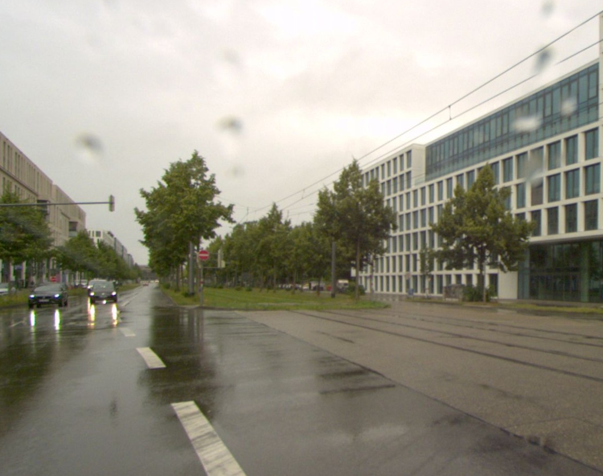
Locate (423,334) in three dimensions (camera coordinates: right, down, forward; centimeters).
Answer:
(353, 271, 1410)

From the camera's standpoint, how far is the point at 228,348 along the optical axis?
12641mm

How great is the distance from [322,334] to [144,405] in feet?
26.3

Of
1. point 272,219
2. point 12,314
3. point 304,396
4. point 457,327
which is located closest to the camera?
point 304,396

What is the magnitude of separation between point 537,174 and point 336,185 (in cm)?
2673

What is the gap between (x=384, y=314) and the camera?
23.0 meters

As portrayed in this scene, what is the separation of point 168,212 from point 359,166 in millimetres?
13464

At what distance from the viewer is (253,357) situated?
11.0 m

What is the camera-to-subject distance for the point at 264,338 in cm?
1429

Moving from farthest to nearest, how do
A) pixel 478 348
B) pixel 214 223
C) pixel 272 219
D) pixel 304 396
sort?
pixel 272 219
pixel 214 223
pixel 478 348
pixel 304 396

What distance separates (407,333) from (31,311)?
29271 millimetres

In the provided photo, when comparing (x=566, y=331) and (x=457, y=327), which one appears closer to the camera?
(x=566, y=331)

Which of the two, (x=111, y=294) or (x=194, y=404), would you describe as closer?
(x=194, y=404)

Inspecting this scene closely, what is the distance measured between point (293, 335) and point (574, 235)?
4196 centimetres

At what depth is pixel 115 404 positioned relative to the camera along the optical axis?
24.5 ft

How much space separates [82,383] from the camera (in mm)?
9094

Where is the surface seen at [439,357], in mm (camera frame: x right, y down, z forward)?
(2852, 2418, 10043)

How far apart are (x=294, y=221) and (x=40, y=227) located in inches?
1192

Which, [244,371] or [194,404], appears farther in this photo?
[244,371]

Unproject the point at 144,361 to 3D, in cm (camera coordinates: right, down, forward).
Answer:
(-292, 249, 1112)

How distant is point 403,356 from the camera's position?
33.7 ft

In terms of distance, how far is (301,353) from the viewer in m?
11.4

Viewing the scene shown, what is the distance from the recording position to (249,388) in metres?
7.96
